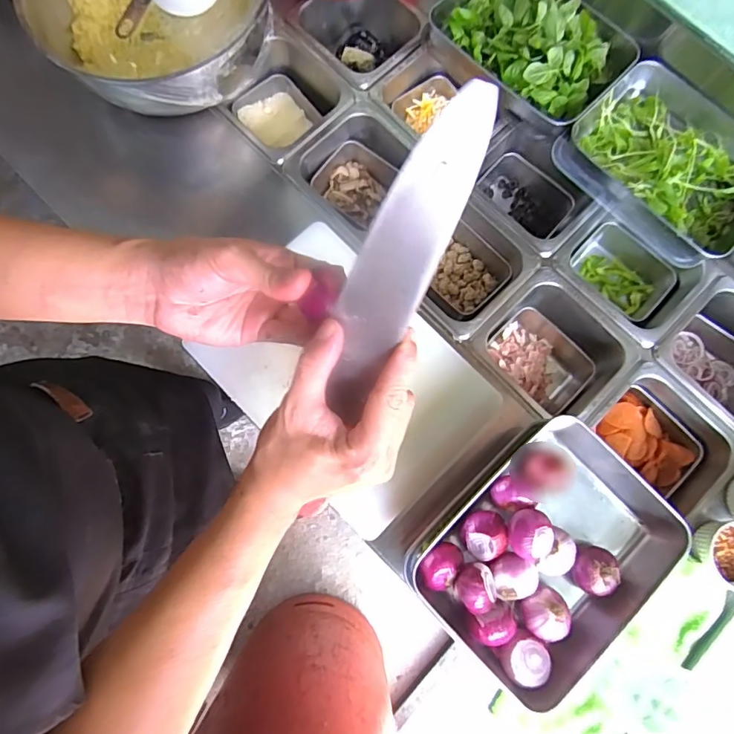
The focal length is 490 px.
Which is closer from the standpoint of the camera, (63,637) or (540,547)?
(63,637)

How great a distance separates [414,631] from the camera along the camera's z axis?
1.29 metres

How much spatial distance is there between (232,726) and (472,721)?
2.272 ft

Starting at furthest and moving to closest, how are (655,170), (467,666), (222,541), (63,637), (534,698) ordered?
(467,666) > (655,170) > (534,698) > (222,541) > (63,637)

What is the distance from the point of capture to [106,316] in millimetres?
357

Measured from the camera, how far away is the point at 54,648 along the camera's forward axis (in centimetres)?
26.9

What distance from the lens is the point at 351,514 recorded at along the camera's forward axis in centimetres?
58.0

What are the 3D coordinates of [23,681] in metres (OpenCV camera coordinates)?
(-0.175, 0.160, 0.248)

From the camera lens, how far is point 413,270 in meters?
0.28

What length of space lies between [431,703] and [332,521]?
0.50 metres

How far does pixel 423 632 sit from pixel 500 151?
46.29 inches

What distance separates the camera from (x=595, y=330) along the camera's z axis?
25.68 inches

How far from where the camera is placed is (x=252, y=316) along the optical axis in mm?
368

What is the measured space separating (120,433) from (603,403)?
56.5 cm

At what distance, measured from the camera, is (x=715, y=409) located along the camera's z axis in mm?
621

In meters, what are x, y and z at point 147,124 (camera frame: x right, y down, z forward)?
(-0.314, -0.347, 0.694)

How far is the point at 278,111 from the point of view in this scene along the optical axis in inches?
30.18

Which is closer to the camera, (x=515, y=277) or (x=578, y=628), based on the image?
(x=578, y=628)

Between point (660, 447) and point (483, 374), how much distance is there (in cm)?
26.8

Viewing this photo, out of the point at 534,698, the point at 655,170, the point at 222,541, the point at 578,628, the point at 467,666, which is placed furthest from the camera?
the point at 467,666

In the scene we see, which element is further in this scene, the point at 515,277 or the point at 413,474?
the point at 515,277

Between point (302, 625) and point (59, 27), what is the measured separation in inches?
44.02

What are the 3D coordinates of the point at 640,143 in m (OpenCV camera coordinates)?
(0.381, -0.311, 0.677)
